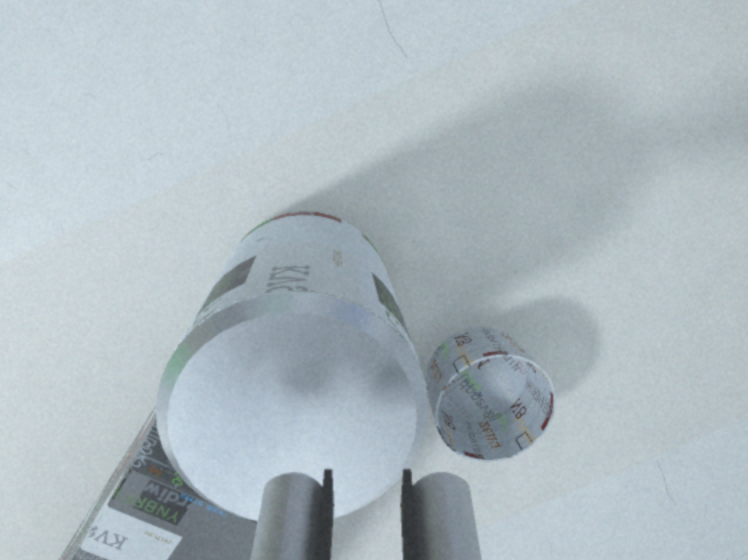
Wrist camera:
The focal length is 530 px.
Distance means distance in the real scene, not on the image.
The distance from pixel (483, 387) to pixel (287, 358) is 156 millimetres.
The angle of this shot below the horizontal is 70°.
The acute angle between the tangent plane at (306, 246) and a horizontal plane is 90°.
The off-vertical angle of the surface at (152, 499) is 90°.
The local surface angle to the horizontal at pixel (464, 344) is 86°.
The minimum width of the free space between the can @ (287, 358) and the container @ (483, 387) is 32 millimetres.
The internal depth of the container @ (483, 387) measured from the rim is 29 millimetres.
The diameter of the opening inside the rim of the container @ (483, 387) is 54 millimetres.
